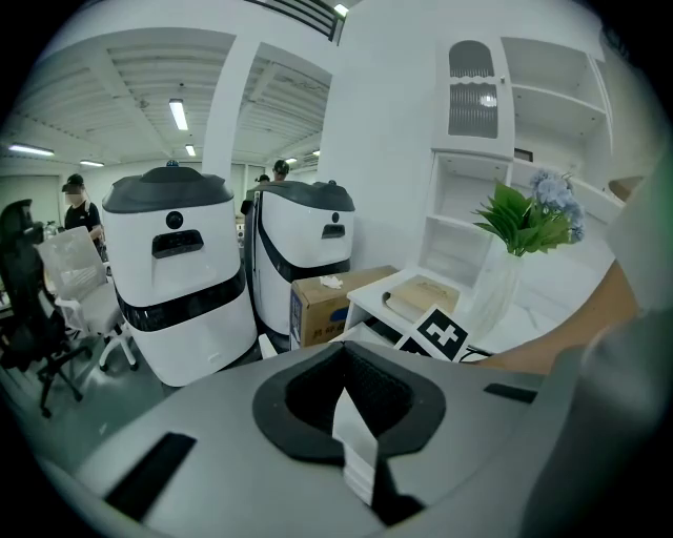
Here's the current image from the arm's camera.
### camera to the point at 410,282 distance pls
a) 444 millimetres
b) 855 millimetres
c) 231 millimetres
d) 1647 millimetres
a

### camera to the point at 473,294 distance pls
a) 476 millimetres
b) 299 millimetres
a

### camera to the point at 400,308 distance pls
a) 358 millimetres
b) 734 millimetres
a

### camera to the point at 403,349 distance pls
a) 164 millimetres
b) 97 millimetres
a

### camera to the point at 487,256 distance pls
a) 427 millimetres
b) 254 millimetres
a

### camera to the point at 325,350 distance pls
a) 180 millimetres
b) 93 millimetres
b

